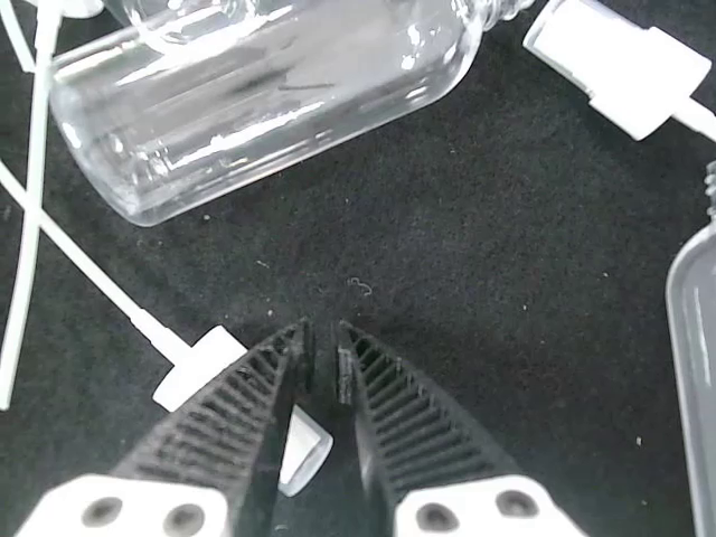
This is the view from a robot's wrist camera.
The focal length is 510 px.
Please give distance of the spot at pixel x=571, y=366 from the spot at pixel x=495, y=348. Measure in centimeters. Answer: 2.0 centimeters
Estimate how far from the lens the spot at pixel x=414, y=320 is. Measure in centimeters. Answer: 13.5 centimeters
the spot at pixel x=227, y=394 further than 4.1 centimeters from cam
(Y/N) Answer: Y
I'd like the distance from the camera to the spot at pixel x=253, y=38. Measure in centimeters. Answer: 12.3 centimeters
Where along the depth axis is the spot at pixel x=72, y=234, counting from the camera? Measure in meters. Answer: 0.140 meters
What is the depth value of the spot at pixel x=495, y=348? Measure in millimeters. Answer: 134 millimeters
